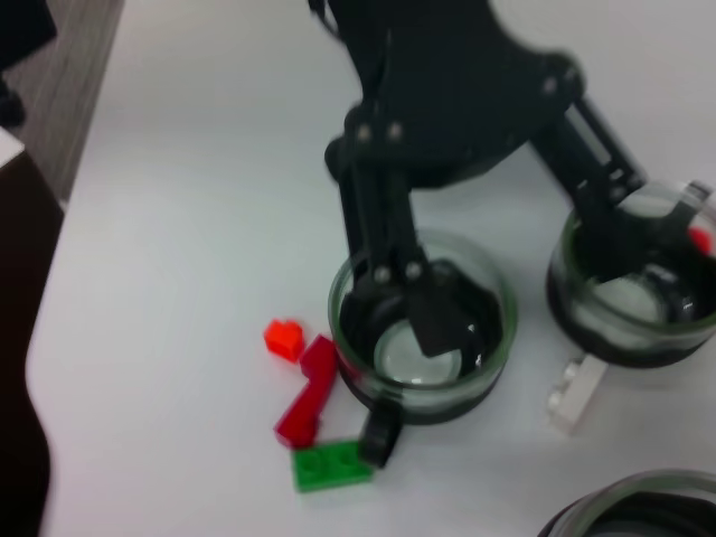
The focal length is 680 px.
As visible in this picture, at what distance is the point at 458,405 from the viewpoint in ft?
0.920

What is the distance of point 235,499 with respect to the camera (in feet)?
0.937

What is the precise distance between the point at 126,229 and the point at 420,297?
19.7 cm

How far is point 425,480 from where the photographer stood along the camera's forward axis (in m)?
0.287

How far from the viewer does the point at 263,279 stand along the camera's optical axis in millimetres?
341

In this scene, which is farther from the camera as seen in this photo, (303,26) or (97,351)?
(303,26)

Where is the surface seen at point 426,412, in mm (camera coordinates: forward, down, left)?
(279, 58, -26)

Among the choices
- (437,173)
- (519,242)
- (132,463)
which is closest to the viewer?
(437,173)

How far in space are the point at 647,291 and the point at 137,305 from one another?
24.9 centimetres

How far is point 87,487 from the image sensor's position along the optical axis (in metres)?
0.290

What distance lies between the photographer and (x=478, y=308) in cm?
29.8

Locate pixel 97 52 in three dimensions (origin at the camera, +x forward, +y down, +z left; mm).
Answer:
(1560, -502, 608)

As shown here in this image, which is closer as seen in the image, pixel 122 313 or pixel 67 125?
pixel 122 313

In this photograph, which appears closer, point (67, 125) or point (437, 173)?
point (437, 173)

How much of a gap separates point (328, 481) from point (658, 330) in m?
0.146

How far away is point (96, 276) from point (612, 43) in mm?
330

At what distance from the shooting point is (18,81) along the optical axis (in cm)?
151.9

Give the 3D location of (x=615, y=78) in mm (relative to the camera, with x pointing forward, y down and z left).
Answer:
(405, -114, -149)

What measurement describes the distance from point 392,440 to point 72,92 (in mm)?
1457

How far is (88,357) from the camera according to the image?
0.321 metres

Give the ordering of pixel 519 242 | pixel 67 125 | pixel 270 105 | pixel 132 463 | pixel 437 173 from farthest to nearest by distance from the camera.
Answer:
pixel 67 125 > pixel 270 105 > pixel 519 242 > pixel 132 463 > pixel 437 173

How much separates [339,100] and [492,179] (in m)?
0.105

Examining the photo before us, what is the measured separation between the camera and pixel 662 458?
0.290m
